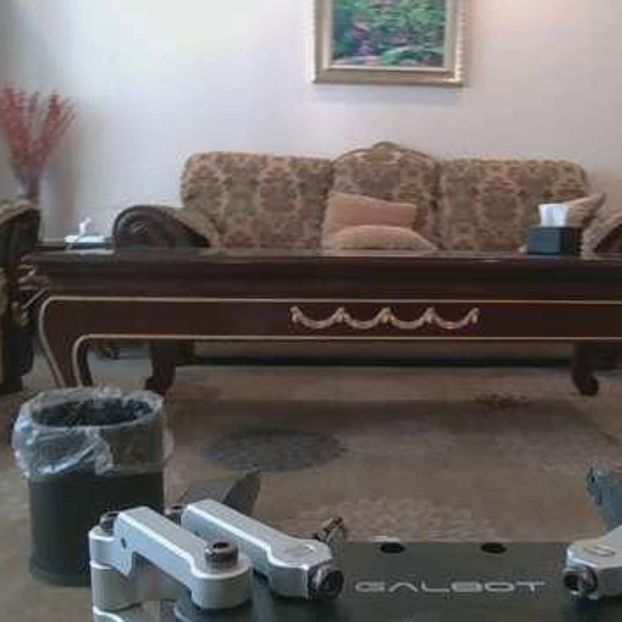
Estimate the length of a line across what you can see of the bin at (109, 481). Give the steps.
True size ≈ 20.8 cm
Edge pixels: (29, 493), (164, 473)
Size in pixels = √((164 - 29)² + (493 - 473)²) = 136 px
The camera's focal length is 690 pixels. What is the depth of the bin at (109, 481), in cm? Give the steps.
Depth = focal length · true size / size in pixels = 690 · 20.8 / 136 = 105.5 cm
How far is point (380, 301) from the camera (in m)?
1.67
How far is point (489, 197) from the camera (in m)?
3.42
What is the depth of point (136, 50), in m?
3.57
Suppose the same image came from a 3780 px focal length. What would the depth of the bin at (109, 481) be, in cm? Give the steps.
Depth = focal length · true size / size in pixels = 3780 · 20.8 / 136 = 578.1 cm
